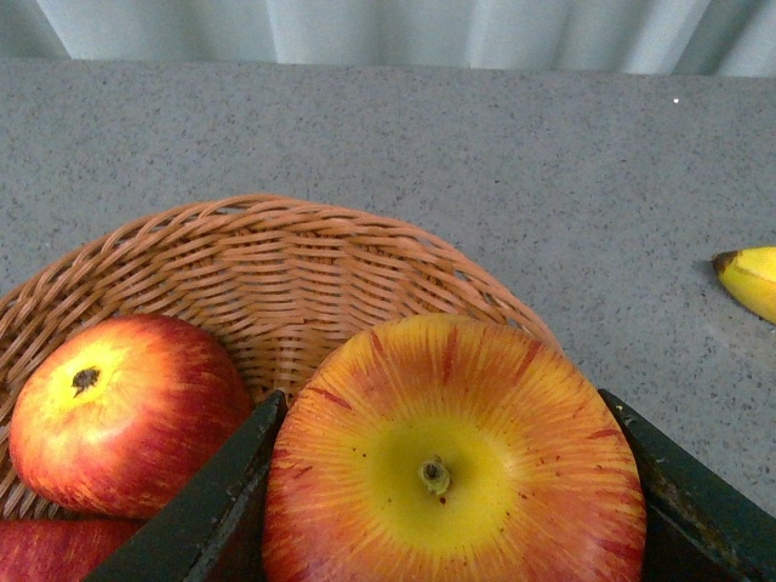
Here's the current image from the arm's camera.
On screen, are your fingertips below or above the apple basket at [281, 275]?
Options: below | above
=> below
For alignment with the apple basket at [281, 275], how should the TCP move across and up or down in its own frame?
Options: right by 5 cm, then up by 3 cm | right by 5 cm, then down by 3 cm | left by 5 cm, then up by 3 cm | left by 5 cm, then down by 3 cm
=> left by 5 cm, then down by 3 cm
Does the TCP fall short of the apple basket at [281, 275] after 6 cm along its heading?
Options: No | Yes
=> Yes
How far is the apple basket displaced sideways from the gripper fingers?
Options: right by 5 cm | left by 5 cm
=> left by 5 cm
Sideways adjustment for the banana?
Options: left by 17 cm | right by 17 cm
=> right by 17 cm
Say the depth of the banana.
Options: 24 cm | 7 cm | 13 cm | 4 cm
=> 24 cm
